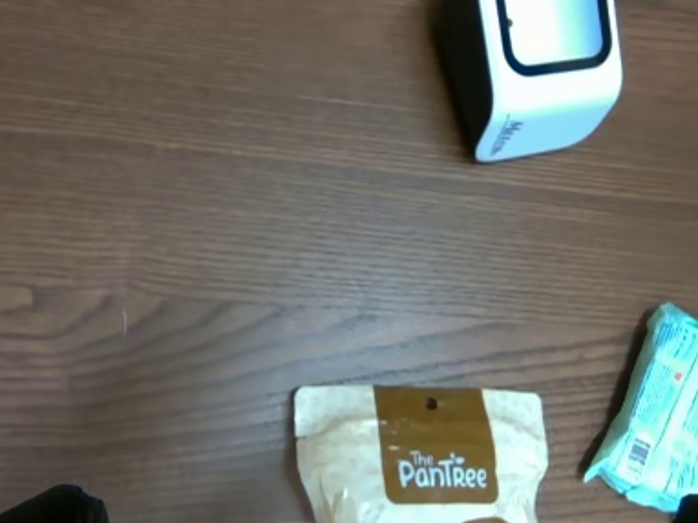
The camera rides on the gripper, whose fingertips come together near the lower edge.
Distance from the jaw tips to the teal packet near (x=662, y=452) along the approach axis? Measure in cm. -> 21.4 centimetres
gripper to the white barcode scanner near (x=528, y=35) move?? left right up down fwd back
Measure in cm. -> right 8.2 centimetres; up 6.5 centimetres; forward 29.5 centimetres
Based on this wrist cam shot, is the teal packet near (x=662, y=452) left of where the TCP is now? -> no
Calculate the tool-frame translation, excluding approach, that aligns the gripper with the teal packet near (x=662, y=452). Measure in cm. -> right 17.1 centimetres; down 16.3 centimetres
